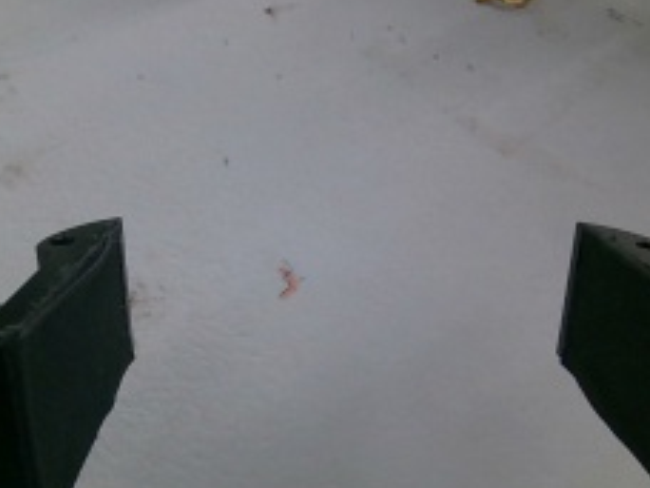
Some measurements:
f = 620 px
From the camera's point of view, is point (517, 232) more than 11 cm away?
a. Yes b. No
a.
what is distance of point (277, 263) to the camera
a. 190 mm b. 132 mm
a.
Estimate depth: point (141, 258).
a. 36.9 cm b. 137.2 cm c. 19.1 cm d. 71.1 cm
c.
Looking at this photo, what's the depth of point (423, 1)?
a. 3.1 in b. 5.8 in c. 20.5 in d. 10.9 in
d.
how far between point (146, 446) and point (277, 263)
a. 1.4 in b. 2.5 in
b.
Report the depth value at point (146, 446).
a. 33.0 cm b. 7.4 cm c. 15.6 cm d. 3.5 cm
c.
